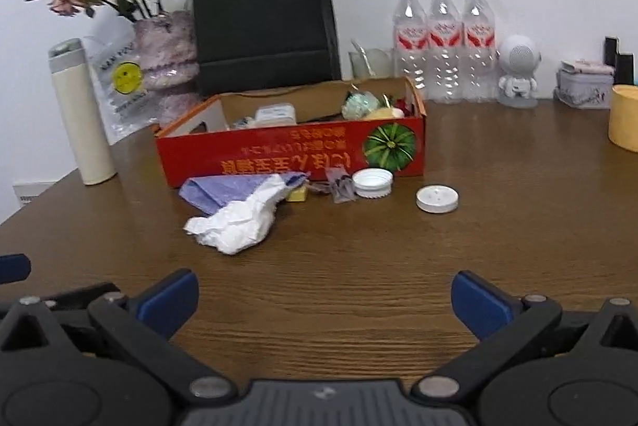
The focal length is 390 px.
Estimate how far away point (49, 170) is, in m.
1.033
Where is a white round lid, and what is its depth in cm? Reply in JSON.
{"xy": [437, 199], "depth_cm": 36.1}
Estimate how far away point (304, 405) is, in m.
0.052
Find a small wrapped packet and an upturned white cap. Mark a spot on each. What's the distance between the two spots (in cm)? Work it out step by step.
Small wrapped packet: at (343, 188), depth ≈ 40.0 cm
Upturned white cap: at (373, 181), depth ≈ 39.7 cm
Offset in the image plane ≈ 3.2 cm
Depth offset = 40.0 - 39.7 = 0.3 cm
Total distance = √(offset in the image plane² + depth offset²) = √(3.2² + 0.3²) = 3.2 cm
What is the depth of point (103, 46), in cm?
74.5
